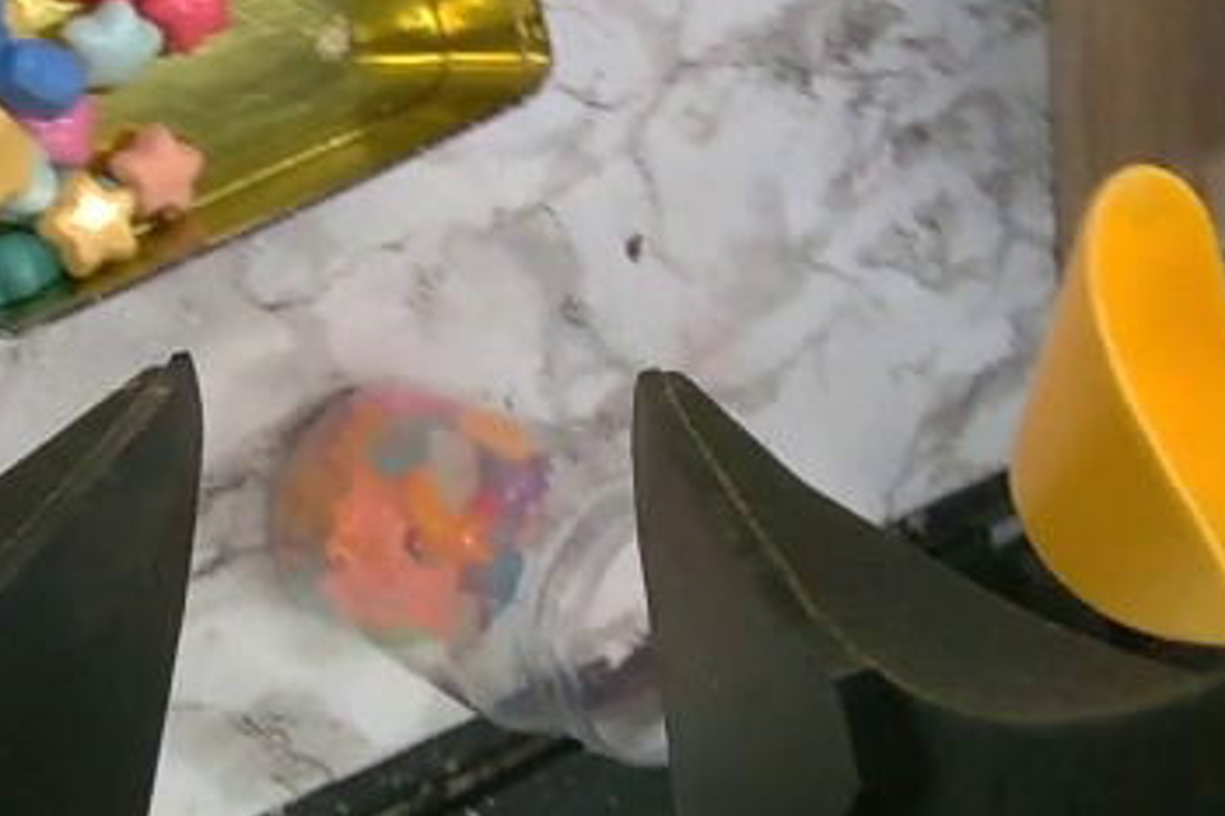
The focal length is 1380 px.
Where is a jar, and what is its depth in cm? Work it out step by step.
Position in the image: (439, 530)
Opposite edges: (441, 687), (547, 435)
Span in the image = sqrt((547 - 441)^2 + (687 - 435)^2) = 273 px
True span ≈ 6.7 cm
Distance = focal length * true span / span in the image = 1380 * 6.7 / 273 = 33.9 cm
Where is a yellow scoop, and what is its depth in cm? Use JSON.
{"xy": [1170, 495], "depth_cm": 19.6}
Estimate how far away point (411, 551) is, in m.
0.34
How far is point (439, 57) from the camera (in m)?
0.40
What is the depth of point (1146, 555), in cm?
21.0
